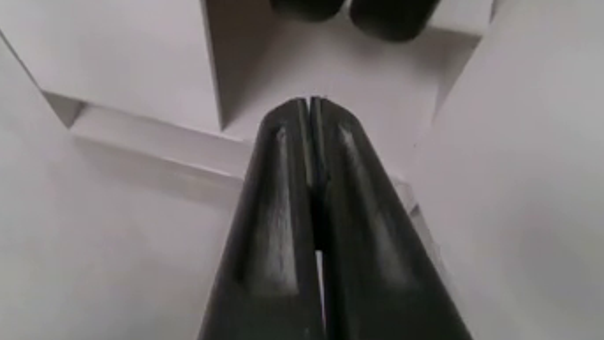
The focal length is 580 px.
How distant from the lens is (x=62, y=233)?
0.831 m

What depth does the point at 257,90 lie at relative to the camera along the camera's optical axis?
2.620 ft

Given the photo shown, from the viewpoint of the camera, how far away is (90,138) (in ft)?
2.915

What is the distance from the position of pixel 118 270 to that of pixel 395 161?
42.0 cm

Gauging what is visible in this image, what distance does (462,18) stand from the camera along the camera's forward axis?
1.876ft

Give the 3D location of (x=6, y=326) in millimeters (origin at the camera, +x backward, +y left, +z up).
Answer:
(-789, 421, -222)

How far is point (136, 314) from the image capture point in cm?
79.0

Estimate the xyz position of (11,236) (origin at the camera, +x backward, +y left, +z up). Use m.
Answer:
(-0.827, 0.435, -0.100)

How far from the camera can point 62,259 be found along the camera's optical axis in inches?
32.12

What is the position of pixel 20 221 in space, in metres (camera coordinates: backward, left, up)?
(-0.837, 0.427, -0.077)

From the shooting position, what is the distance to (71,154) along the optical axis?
2.913ft

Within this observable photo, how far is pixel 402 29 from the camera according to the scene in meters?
0.560

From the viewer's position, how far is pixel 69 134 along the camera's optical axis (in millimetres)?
898
